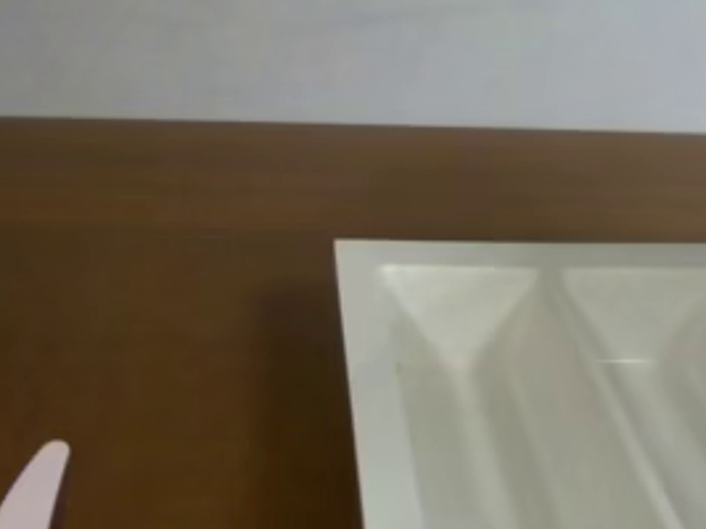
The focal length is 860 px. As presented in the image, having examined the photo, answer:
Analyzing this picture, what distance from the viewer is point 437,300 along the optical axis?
38.1cm

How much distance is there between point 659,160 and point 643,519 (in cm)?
36.7

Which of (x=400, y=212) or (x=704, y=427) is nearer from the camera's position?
(x=704, y=427)

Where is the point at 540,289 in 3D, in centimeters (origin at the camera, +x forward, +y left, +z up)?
(37.9, -8.2, -1.1)

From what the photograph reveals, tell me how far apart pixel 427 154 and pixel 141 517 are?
339 mm

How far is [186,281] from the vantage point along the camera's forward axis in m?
0.433

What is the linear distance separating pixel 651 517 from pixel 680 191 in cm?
32.6

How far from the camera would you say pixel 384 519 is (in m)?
0.260

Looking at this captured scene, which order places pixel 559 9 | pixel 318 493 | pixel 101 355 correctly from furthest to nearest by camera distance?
pixel 559 9
pixel 101 355
pixel 318 493

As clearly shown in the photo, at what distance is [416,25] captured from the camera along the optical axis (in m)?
0.584

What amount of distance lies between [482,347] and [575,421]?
0.229 ft

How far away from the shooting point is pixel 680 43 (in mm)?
603

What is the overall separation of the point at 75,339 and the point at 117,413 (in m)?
0.057

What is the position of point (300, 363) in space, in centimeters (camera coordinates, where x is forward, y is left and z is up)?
(38.4, 2.4, -4.4)

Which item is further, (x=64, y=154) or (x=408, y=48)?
(x=408, y=48)

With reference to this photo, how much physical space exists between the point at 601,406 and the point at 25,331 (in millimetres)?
252

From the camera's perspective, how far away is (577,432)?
32.5 cm

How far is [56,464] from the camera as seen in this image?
0.322 m

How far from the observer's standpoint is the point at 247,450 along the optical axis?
1.104 feet

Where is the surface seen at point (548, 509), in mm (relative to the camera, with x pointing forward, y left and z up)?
(327, -73, -91)

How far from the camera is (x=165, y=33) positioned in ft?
1.880

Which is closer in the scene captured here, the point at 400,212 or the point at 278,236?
the point at 278,236

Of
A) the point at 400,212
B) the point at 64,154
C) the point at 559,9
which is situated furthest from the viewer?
the point at 559,9
